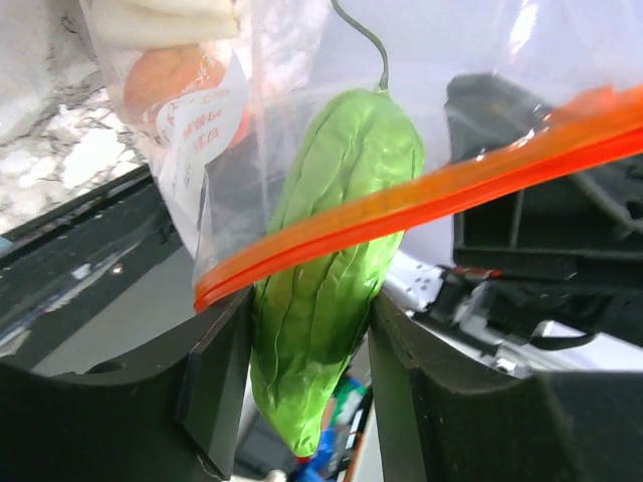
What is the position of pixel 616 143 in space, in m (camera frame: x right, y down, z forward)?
(0.069, -0.024, 0.091)

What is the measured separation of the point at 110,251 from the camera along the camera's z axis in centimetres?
36.7

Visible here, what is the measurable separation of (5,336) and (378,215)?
1.067ft

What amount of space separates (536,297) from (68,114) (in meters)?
0.321

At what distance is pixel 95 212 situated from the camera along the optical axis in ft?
1.069

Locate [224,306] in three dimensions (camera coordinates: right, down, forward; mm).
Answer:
(-29, 18, 114)

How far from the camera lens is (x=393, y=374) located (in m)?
0.086

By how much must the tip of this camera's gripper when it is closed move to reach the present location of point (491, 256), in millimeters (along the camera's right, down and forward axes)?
(81, -14, 26)

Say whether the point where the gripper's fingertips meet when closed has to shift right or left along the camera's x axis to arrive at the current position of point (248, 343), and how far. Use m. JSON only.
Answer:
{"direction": "left", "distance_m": 0.019}

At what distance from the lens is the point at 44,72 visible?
0.224 metres

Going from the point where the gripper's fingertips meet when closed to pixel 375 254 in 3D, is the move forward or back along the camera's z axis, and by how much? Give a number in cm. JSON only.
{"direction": "back", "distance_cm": 2.8}

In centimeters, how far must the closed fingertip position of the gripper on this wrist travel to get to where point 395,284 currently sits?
38.1

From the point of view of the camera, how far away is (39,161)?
0.248 metres

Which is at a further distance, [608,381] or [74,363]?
[74,363]

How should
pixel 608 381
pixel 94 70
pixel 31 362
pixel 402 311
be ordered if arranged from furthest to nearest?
pixel 31 362, pixel 94 70, pixel 402 311, pixel 608 381

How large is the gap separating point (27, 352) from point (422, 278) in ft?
1.415

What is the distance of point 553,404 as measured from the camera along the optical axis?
33mm

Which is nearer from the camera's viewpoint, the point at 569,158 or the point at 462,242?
the point at 569,158

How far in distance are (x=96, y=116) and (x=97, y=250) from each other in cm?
12.9

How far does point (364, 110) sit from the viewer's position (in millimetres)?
109

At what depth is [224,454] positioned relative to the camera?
105 millimetres

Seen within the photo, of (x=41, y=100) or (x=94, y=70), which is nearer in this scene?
(x=41, y=100)

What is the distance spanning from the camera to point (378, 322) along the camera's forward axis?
4.39 inches

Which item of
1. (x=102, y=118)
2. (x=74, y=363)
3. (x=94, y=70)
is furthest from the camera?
(x=74, y=363)

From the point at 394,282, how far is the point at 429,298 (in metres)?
0.058

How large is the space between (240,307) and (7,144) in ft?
0.666

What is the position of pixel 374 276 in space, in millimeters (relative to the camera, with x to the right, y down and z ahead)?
(16, 10, 125)
